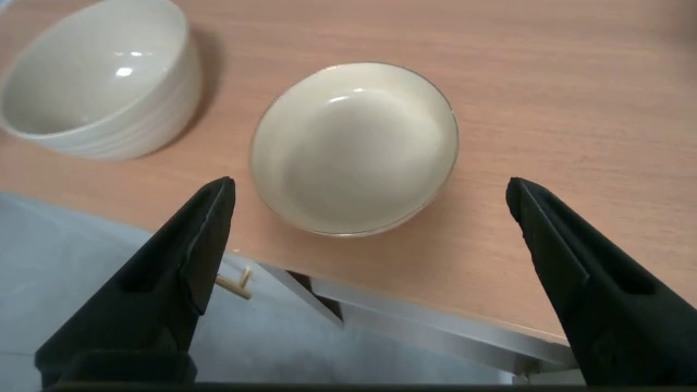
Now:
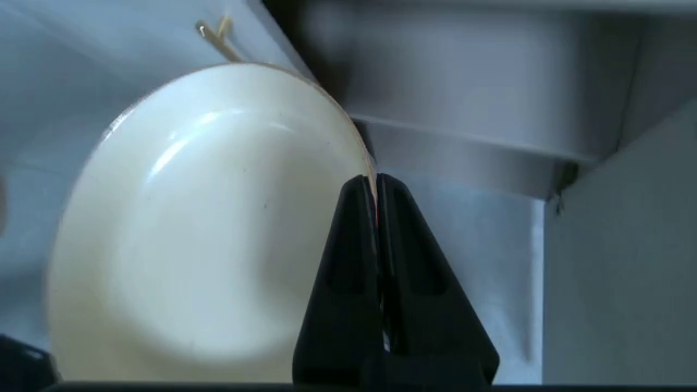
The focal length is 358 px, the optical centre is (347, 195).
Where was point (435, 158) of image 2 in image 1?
[404, 323]
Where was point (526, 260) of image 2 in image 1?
out of view
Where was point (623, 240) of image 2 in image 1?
out of view
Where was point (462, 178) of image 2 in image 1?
[431, 346]
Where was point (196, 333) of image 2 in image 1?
out of view
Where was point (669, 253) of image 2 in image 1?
out of view
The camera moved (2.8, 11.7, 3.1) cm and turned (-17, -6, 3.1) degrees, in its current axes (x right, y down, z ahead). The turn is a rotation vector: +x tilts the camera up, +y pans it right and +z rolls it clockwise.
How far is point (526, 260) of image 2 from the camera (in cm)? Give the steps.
Match in image 1: out of view, so can't triangulate
Depth ≈ 82.3 cm
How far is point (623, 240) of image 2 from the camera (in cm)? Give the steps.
Match in image 1: out of view, so can't triangulate
Depth ≈ 34.0 cm
